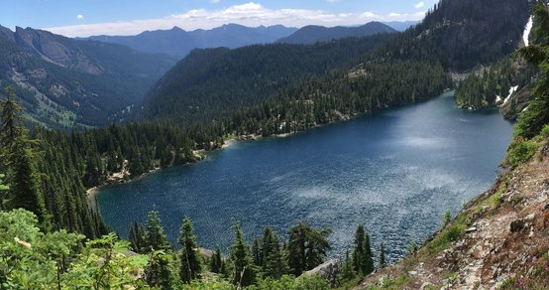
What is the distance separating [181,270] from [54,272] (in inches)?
1795

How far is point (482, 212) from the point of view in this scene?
65.8ft

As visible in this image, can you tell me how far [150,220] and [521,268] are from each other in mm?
47541

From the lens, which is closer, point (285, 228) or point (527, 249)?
point (527, 249)

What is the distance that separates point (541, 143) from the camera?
24365 millimetres

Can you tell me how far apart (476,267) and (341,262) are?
4823 centimetres

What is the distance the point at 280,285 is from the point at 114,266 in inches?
686

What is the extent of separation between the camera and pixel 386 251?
206 feet

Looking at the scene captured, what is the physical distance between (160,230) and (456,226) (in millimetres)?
38507

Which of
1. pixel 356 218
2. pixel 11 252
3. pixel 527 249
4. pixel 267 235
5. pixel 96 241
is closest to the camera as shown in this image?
pixel 96 241

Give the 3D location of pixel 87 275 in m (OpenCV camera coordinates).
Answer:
(-2.90, 2.02, 6.13)

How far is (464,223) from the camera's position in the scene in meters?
20.6

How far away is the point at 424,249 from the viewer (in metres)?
20.2

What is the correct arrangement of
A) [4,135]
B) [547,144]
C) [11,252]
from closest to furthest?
[11,252]
[547,144]
[4,135]

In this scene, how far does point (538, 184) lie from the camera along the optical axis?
18.0m

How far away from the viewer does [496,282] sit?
12.6 metres

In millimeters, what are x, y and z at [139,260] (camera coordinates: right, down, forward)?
(-2046, 1742, 6024)

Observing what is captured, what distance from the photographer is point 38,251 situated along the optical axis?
924 cm

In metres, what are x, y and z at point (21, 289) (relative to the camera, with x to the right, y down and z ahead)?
(-4.89, 2.78, 7.56)

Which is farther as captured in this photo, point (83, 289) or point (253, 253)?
point (253, 253)

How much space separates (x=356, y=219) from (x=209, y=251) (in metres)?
27.3

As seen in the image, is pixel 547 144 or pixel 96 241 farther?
pixel 547 144

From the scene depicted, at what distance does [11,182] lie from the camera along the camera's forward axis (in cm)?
3260
